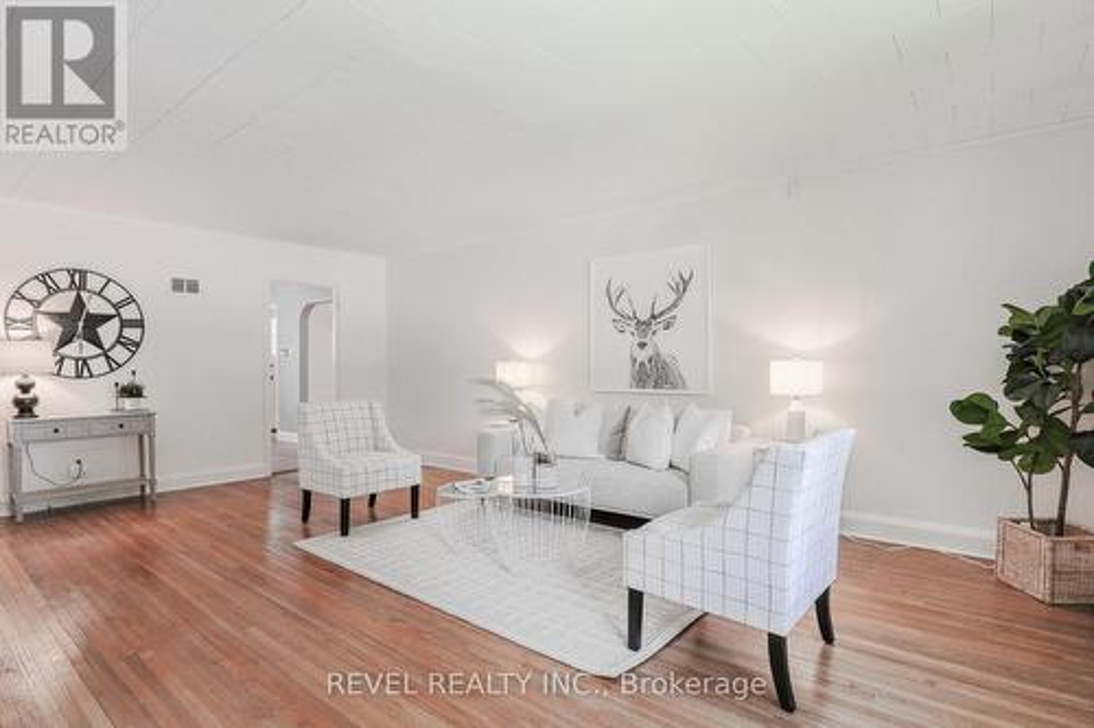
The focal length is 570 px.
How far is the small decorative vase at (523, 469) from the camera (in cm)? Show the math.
Edges: (523, 455), (523, 487)
Physical span ≈ 19.3 cm
Span in the image = 487 − 455 = 32 px
Depth = focal length × physical span ÷ span in the image = 570 × 19.3 ÷ 32 = 343.8 cm
